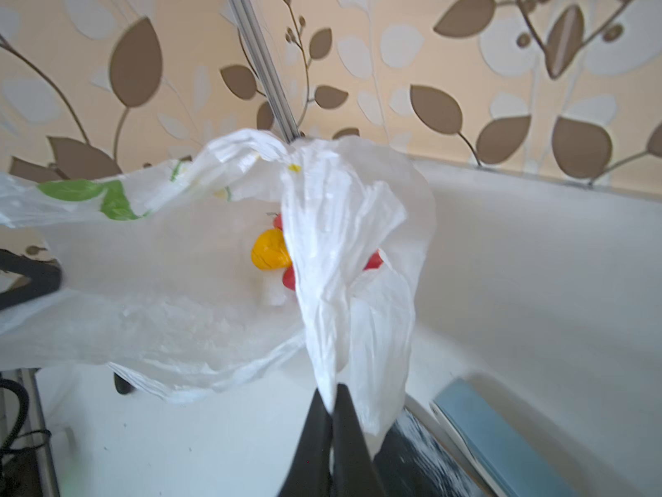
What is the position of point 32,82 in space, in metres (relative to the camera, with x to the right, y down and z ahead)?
(-0.466, -0.242, 0.430)

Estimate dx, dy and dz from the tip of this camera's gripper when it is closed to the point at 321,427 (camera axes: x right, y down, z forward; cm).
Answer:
(-0.2, -0.5, -2.2)

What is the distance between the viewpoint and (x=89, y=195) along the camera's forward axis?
7.94 inches

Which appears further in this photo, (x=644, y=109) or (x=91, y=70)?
(x=91, y=70)

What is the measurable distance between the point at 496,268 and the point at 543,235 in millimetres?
83

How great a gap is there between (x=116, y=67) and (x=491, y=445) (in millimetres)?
736

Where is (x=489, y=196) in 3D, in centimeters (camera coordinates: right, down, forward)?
(25.6, -7.9, 44.7)

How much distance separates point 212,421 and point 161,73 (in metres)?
0.596

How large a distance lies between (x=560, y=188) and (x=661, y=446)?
1.024 feet

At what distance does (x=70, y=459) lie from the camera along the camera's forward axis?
1.225ft

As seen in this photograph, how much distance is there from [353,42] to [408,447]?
1.940 ft

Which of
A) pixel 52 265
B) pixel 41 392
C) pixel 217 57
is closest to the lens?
pixel 52 265

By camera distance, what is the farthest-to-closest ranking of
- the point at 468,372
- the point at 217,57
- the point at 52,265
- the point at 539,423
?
the point at 217,57 > the point at 468,372 > the point at 539,423 > the point at 52,265

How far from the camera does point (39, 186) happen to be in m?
0.187

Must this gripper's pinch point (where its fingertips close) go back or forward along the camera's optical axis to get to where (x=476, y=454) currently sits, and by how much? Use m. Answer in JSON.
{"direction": "forward", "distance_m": 0.138}

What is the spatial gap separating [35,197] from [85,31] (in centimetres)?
45.8

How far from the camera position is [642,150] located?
14.41 inches

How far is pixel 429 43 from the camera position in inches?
17.16

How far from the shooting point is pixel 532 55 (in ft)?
1.212

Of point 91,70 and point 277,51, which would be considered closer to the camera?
point 91,70

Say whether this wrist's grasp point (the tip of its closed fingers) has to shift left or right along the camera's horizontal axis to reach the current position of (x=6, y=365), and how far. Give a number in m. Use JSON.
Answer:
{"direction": "left", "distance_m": 0.217}

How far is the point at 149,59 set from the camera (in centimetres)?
52.7

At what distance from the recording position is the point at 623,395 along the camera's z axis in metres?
0.258

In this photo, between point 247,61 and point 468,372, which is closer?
point 468,372

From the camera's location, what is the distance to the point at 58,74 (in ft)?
1.468

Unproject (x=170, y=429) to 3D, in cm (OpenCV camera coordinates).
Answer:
(-20.5, 21.5, 36.0)

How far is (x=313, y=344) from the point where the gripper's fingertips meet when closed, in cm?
1.8
